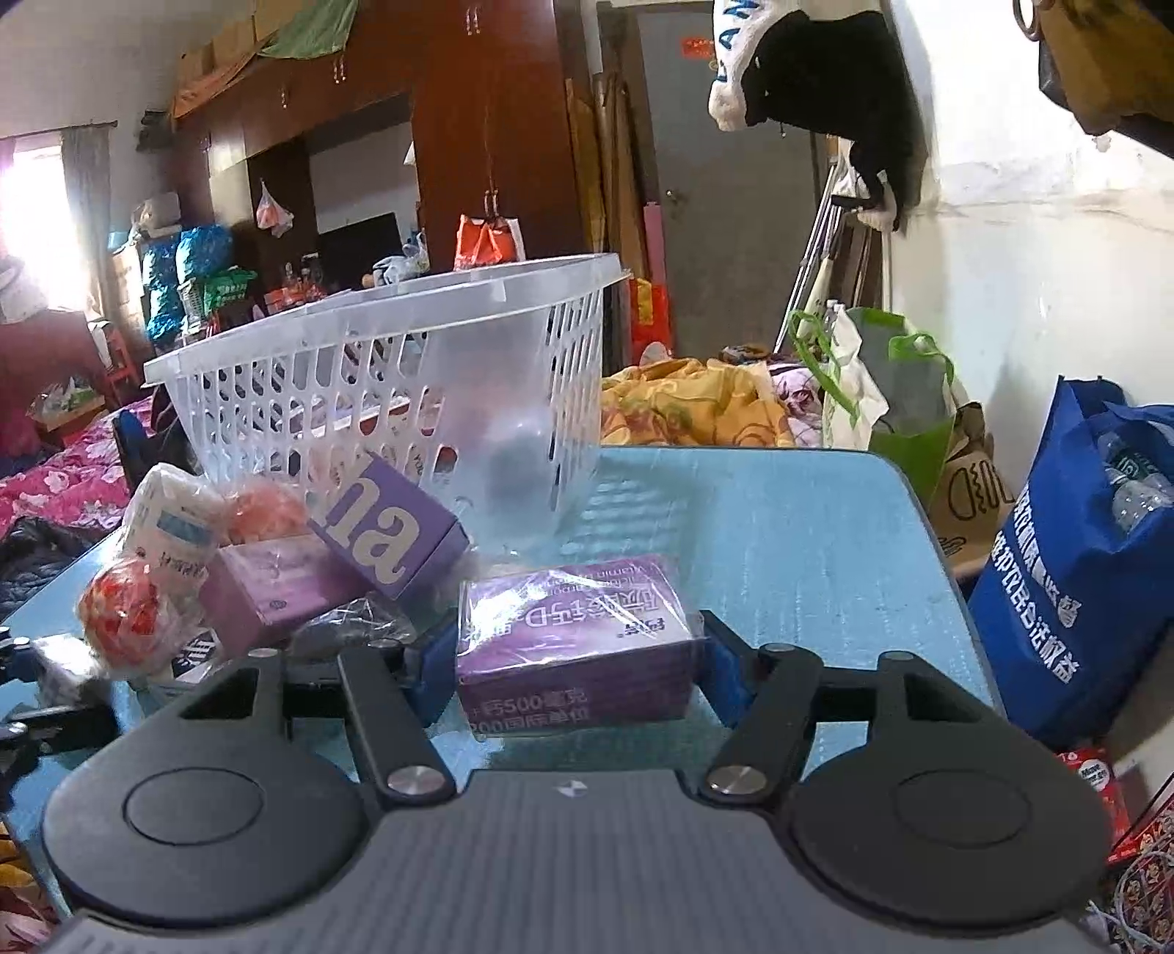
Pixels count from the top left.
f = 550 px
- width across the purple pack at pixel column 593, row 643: 5 cm
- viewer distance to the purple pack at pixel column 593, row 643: 11 cm
